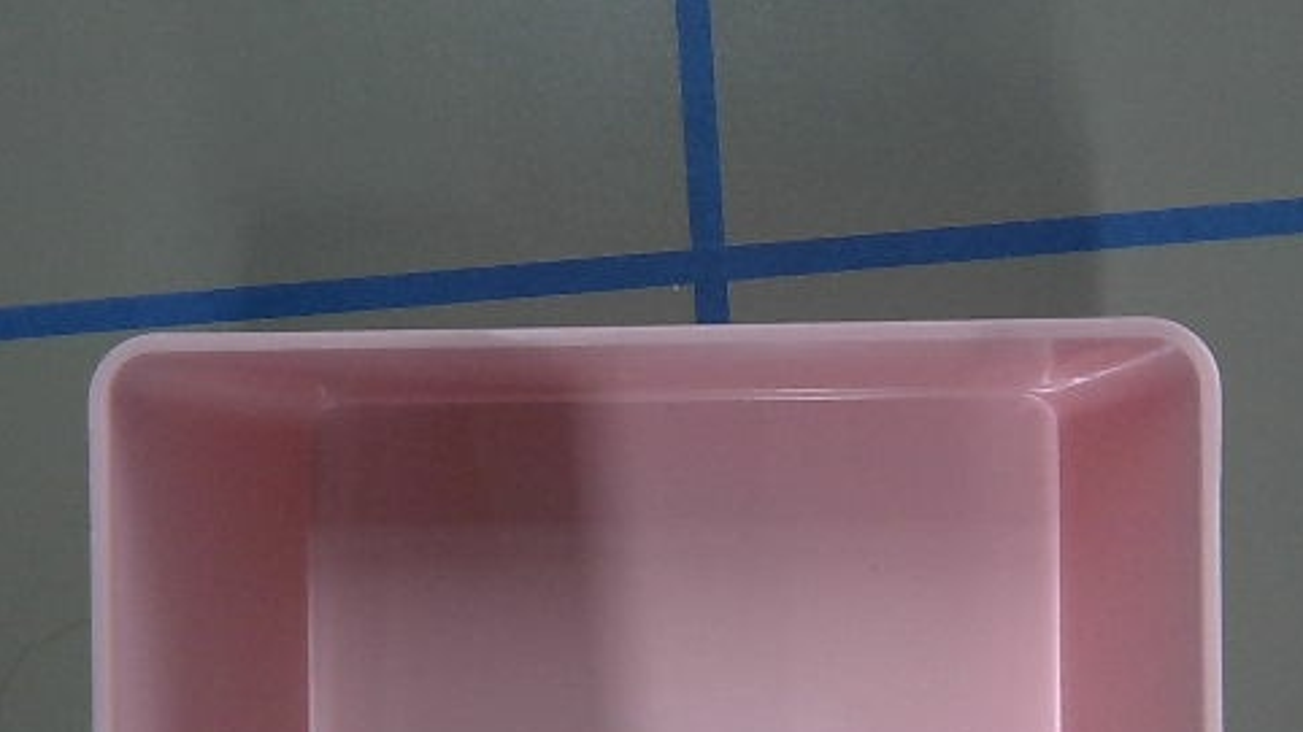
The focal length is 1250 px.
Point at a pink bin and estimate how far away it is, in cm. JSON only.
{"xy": [625, 722], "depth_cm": 36.8}
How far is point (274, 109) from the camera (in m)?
0.377
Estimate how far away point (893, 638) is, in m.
0.362
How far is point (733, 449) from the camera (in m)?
0.362
